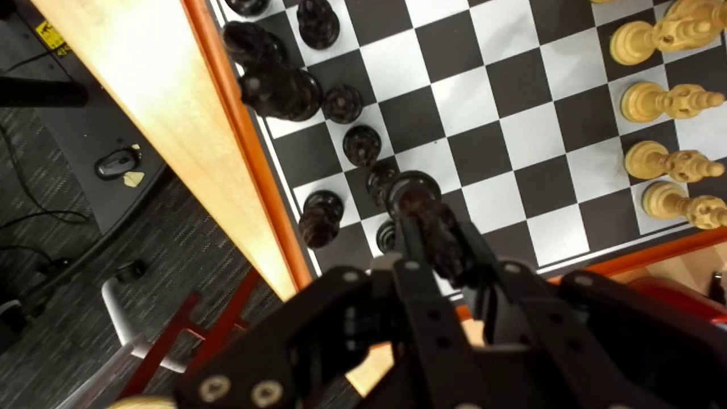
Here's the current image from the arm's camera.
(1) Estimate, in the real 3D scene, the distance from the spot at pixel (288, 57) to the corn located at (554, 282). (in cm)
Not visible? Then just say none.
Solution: none
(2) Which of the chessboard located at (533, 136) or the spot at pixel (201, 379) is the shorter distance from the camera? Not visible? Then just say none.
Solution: Going with the spot at pixel (201, 379).
